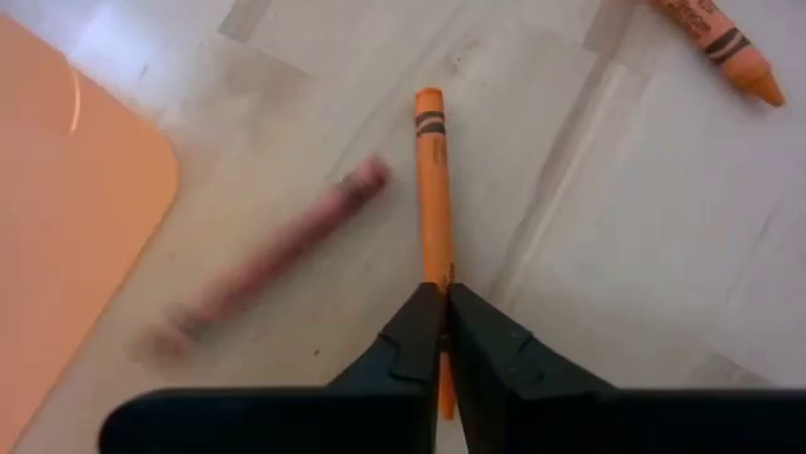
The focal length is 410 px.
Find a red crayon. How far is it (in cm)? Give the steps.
Position in the image: (222, 300)
Edge pixels: (154, 352), (388, 171)
Size in pixels = √((388 − 154)² + (352 − 171)²) = 296 px
True size ≈ 8.9 cm
Distance = focal length × true size / size in pixels = 410 × 8.9 / 296 = 12.3 cm
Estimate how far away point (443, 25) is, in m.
0.127
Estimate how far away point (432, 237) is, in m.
0.112
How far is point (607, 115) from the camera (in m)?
0.119
